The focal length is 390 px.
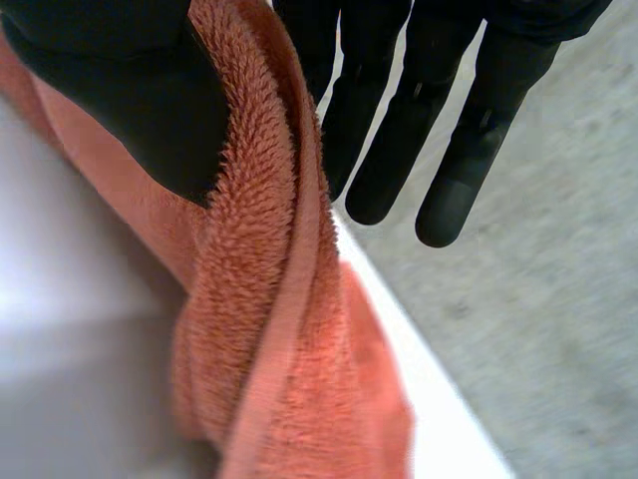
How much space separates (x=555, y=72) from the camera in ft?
1.70
